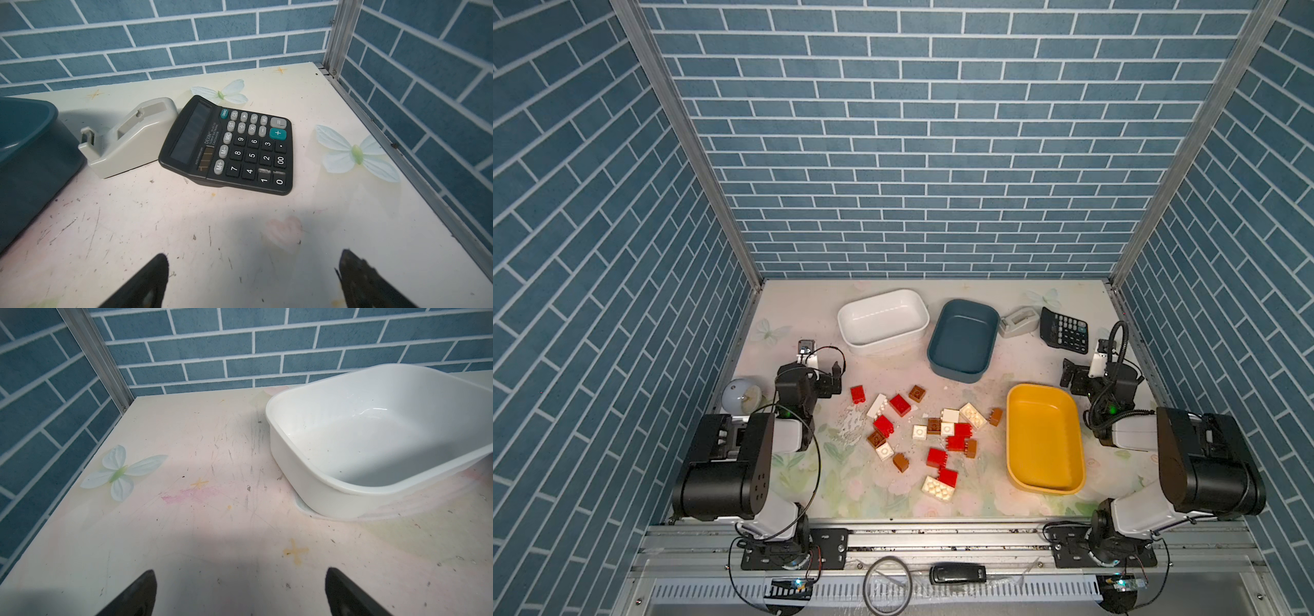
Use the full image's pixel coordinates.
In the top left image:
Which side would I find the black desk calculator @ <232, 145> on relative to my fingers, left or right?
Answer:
I'm going with left.
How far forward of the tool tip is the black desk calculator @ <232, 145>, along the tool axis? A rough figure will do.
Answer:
Something like 14 cm.
